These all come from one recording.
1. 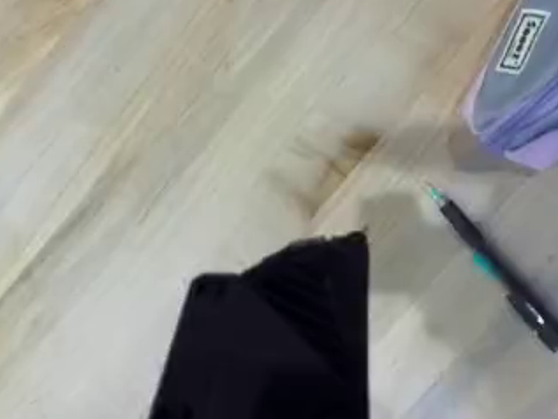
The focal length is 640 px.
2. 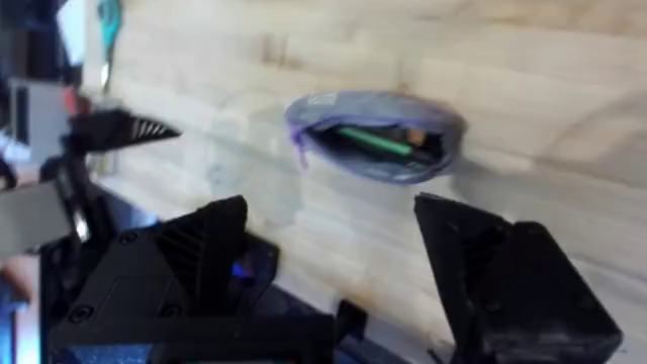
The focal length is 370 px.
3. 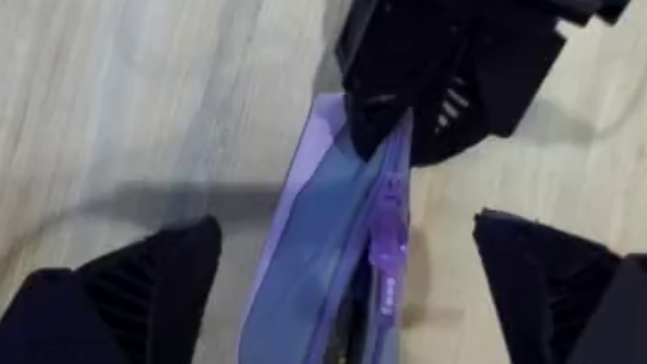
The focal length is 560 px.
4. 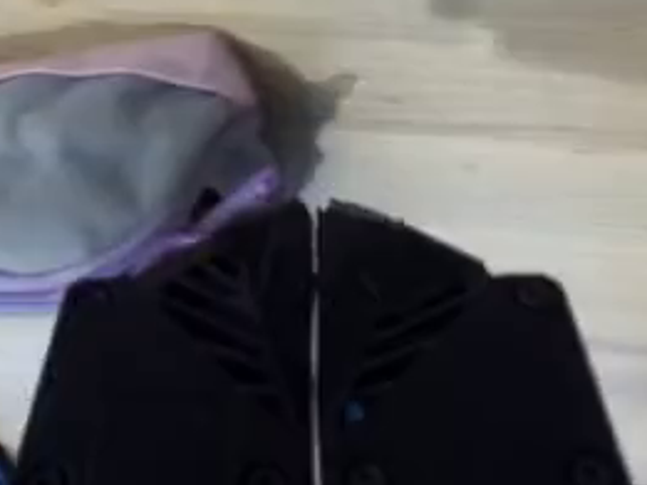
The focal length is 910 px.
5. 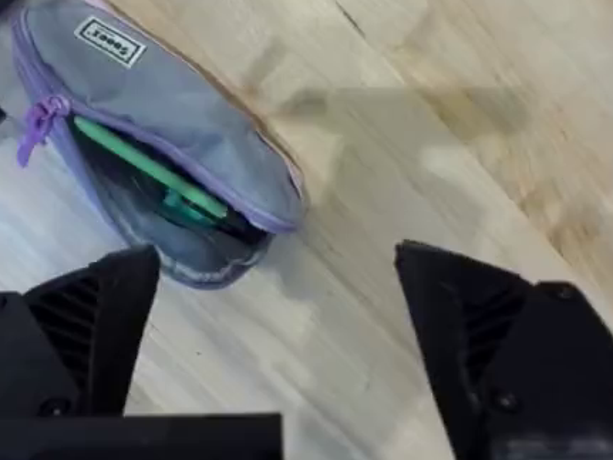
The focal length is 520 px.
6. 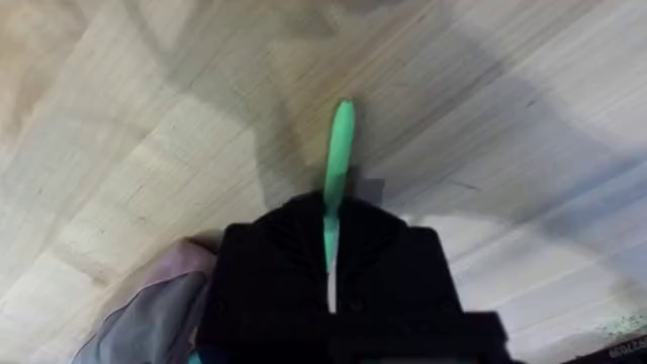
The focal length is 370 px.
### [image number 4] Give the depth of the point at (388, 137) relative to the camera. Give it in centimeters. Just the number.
30.8

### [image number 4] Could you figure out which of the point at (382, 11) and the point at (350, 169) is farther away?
point at (350, 169)

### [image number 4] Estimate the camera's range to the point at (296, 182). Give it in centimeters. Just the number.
33.6

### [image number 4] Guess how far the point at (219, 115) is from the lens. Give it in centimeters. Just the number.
28.2

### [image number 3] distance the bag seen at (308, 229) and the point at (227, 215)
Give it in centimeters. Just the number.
6.7

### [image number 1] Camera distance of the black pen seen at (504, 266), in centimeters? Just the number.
41.2

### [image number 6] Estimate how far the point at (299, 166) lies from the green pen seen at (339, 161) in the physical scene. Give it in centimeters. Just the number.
2.4

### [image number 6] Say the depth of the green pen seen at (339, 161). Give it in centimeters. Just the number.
17.7

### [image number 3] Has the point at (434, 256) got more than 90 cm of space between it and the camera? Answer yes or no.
no

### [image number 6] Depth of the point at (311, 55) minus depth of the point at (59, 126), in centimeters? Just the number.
-2.4

